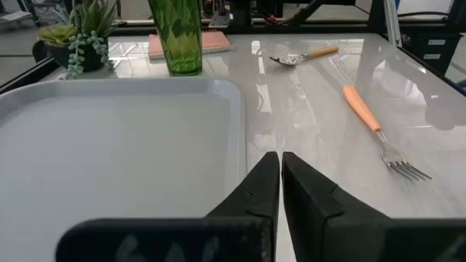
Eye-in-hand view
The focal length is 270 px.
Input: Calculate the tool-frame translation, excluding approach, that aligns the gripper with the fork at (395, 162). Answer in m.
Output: Right 0.144 m / down 0.092 m
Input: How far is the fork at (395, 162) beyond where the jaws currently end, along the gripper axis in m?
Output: Roughly 0.163 m
